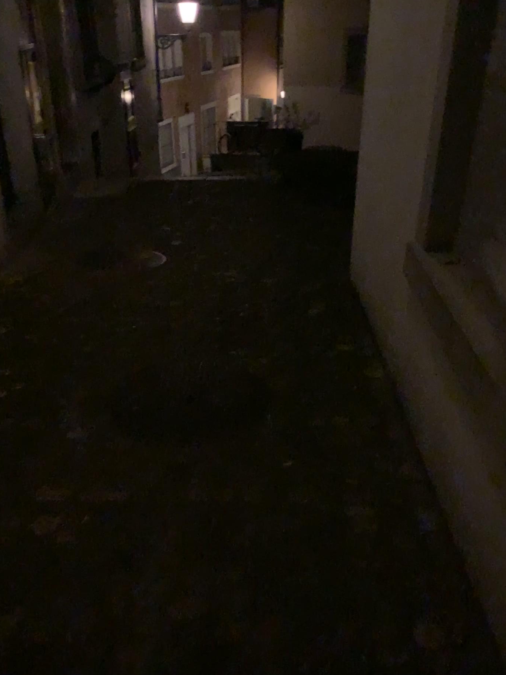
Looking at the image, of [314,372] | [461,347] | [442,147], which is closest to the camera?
[461,347]

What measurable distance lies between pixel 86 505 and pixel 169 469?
330mm

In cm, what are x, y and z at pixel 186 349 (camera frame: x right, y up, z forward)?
(-35, -7, 306)

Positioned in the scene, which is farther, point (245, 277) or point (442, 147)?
point (245, 277)

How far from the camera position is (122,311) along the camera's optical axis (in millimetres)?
3525

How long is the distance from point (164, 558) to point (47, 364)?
4.73 ft

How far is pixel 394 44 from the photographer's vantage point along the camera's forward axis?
2.70 metres

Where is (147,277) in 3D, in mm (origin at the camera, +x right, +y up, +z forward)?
(-742, 420, 4138)

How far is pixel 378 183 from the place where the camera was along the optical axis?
3.03 meters

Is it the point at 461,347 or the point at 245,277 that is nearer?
the point at 461,347

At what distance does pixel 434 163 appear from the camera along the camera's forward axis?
2.08 m

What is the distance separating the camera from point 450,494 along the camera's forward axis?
175cm

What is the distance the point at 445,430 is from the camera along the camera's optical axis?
1830 mm

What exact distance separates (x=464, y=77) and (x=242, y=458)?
5.03ft

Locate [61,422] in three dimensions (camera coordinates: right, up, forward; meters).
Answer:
(-0.80, -0.35, 2.45)

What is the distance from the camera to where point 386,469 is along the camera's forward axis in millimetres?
2152

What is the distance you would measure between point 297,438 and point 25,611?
1.15m

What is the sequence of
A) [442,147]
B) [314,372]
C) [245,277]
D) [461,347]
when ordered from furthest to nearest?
[245,277], [314,372], [442,147], [461,347]

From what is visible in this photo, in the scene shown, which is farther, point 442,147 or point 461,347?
point 442,147

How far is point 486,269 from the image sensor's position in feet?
5.96

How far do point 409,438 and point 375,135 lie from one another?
161 cm

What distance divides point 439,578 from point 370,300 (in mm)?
1732

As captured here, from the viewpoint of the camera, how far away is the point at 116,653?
147 cm
